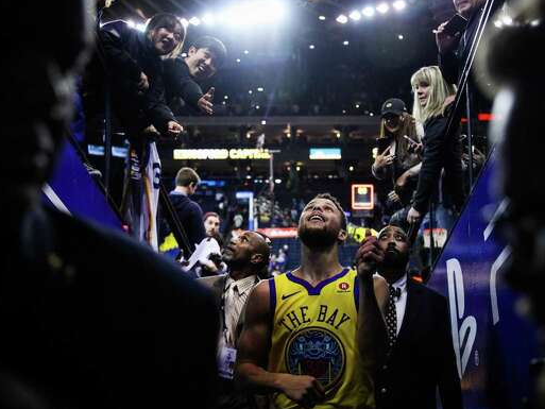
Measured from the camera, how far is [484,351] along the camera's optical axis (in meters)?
2.51

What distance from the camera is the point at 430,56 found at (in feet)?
71.4

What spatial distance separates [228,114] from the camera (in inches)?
1094

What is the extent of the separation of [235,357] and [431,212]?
6.70 ft

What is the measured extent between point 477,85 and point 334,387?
182 centimetres

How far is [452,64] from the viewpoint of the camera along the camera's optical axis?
12.8 ft

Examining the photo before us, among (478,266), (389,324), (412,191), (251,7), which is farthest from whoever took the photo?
(251,7)

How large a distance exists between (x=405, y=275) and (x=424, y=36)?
1863 centimetres

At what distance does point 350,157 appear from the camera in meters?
28.1

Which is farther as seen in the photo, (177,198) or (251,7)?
(251,7)

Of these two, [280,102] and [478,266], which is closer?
[478,266]

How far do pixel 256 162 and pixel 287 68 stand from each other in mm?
5345

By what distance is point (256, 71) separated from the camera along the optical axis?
94.0ft

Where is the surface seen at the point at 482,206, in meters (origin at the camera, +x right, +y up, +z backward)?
(0.96, -0.01, -2.54)

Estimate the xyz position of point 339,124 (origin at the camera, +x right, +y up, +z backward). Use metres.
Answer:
(3.29, 3.92, -27.67)

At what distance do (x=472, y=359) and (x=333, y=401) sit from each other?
751 mm

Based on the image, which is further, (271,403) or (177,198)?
(177,198)

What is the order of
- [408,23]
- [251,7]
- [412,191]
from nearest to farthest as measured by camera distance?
[412,191] → [251,7] → [408,23]

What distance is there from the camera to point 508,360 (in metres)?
2.09

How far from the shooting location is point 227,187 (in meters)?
32.0

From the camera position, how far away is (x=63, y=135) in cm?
52

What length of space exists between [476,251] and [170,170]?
28.8m

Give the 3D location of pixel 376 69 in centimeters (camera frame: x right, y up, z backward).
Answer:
(487, 632, -2626)
